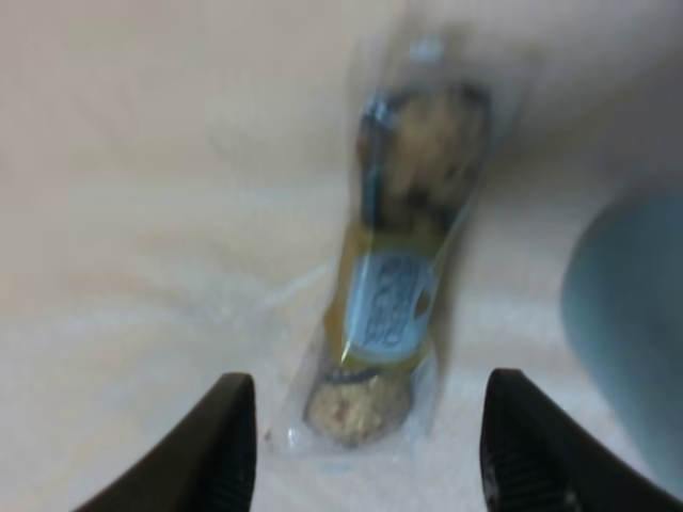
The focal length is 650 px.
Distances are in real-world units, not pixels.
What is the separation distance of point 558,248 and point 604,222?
0.054ft

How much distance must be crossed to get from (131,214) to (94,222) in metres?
0.013

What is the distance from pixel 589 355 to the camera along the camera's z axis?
0.760 feet

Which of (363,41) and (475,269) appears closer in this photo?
(363,41)

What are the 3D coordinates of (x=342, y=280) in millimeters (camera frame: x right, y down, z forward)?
(1, 9, 205)

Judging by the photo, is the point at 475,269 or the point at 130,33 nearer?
the point at 130,33

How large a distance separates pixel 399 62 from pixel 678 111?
89 mm

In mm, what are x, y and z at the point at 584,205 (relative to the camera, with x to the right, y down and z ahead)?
(80, -16, 214)

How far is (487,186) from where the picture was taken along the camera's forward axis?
212 mm

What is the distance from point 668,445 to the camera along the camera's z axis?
9.52 inches

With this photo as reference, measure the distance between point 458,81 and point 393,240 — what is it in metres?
0.053

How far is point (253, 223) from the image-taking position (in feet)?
0.703

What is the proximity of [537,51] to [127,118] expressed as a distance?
0.127 m

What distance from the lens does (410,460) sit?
24.5 centimetres

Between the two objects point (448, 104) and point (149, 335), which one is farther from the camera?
point (149, 335)

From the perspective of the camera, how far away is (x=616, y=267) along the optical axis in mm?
220

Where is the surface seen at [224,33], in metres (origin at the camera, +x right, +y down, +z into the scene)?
(-0.034, -0.065, 0.195)

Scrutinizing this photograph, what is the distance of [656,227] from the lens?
0.216m

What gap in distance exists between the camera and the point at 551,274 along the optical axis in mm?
222

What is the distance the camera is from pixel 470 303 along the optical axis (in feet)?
0.740

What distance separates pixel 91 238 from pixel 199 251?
3.5 cm
